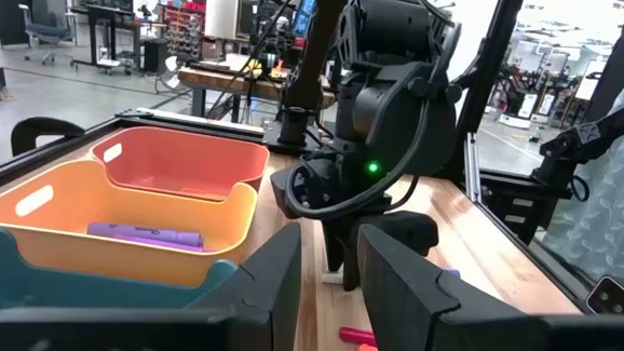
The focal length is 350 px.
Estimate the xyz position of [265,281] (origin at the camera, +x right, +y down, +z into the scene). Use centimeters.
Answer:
(-0.9, 2.1, 6.8)

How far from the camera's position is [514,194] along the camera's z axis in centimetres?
84.3

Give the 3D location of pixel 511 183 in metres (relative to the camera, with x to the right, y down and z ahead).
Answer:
(0.471, 0.018, 0.832)

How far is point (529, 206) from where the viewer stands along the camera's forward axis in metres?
0.855

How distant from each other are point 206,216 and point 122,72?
4672mm

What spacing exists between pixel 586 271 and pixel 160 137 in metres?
2.335

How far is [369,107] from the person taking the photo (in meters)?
0.261

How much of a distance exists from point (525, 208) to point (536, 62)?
162.09 inches

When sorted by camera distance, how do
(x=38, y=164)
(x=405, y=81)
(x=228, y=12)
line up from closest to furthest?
(x=405, y=81), (x=38, y=164), (x=228, y=12)

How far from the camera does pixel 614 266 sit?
6.029 ft

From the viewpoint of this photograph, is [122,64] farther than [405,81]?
Yes

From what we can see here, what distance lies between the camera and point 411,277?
0.071m

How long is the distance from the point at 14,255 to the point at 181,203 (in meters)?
0.163

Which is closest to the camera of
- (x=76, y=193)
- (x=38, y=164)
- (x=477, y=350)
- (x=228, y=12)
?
(x=477, y=350)

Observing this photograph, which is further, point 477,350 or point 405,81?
point 405,81

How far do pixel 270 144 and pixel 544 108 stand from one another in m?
4.423

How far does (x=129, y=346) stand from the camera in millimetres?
33

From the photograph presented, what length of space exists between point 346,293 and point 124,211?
10.69 inches

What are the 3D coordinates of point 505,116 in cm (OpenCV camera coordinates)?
(232.5, -71.3, 422.8)

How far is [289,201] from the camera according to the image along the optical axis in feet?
1.056

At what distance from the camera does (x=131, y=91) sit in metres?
3.828

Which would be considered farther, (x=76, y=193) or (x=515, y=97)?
(x=515, y=97)

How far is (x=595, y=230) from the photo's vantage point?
1920mm
